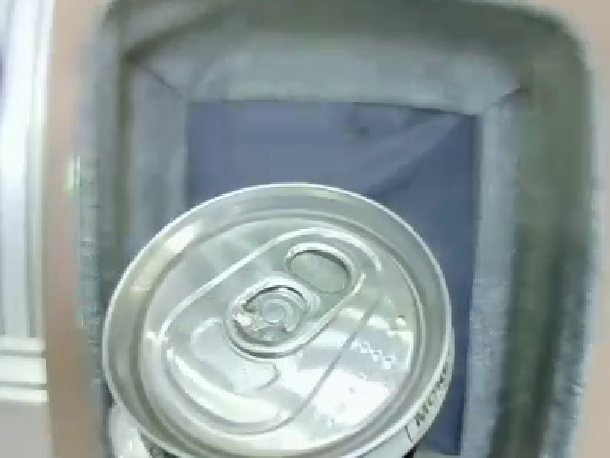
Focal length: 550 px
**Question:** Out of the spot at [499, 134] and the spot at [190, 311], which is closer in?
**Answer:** The spot at [190, 311].

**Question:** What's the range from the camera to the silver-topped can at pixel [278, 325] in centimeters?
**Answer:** 10.4 cm.

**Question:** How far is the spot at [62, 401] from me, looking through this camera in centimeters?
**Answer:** 29.2 cm.

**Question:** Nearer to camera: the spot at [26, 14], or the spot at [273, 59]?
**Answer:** The spot at [273, 59].

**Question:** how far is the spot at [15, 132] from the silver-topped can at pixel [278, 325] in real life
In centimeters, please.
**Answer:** 39.8 cm.

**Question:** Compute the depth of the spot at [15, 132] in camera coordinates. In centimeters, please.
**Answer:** 41.0 cm.

